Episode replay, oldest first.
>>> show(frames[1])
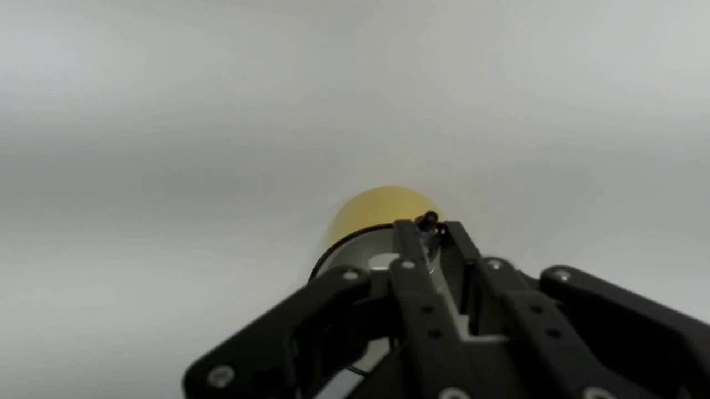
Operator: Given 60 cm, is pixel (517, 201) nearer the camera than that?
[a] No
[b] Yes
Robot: [b]
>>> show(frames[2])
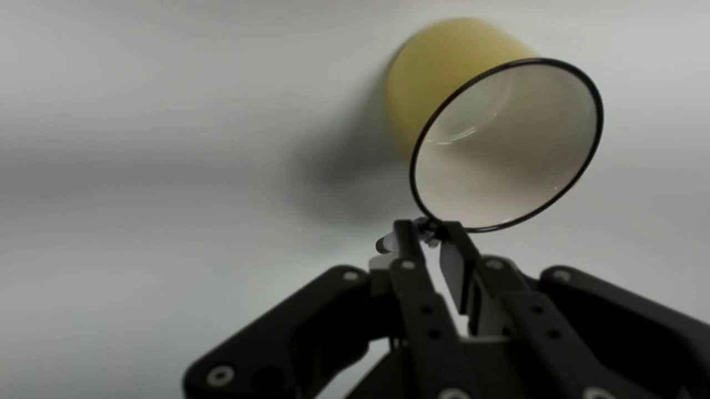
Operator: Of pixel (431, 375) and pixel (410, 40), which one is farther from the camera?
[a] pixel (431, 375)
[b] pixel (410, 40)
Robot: [b]
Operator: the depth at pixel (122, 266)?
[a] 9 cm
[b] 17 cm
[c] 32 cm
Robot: [c]
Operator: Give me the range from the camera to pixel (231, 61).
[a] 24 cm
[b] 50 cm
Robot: [a]
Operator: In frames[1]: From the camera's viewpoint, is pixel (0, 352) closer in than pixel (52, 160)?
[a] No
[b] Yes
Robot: [a]
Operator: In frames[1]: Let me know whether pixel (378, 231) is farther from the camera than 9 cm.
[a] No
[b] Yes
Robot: [b]
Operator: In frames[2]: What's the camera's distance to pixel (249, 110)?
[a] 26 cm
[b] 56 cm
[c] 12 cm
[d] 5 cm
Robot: [a]
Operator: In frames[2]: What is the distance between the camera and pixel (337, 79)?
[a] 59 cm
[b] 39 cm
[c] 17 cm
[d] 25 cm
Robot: [d]
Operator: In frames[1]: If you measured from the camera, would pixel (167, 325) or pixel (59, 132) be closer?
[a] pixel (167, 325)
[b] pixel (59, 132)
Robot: [b]
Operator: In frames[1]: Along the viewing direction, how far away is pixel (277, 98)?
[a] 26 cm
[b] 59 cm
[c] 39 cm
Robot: [a]
